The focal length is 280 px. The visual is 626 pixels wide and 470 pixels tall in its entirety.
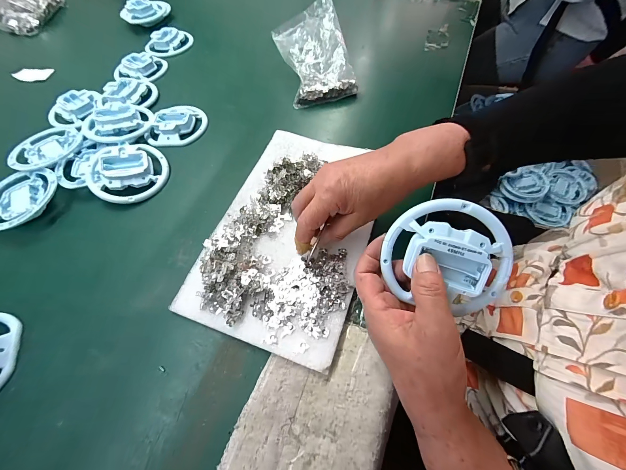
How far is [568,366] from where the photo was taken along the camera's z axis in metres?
0.218

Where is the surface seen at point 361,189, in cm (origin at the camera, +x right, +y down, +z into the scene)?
(4.6, -4.3, 26.4)

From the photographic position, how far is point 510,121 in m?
0.330

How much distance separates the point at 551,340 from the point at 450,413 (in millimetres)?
126

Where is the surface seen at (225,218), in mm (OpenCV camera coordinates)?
(-113, -21, 357)

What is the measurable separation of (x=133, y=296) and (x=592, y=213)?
0.487 m

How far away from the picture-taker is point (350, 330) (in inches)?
11.39

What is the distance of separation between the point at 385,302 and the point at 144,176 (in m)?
0.376

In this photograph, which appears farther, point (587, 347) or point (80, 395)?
point (80, 395)

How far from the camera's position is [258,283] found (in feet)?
1.008

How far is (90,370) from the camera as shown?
0.947ft

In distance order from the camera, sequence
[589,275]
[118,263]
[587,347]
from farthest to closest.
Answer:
[118,263] > [589,275] > [587,347]

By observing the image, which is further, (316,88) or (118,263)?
(316,88)

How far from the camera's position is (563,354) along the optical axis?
0.224 m

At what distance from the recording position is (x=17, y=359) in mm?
295

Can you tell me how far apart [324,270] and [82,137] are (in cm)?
45.4

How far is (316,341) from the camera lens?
27.3 centimetres

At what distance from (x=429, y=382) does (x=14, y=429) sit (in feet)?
1.255

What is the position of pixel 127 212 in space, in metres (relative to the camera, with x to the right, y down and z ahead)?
(-0.261, -0.031, 0.390)

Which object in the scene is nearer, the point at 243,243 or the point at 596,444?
the point at 596,444

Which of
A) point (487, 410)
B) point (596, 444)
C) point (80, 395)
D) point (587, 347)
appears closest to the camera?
point (596, 444)

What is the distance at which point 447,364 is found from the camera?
19.2cm

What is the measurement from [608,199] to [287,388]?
1.124 ft
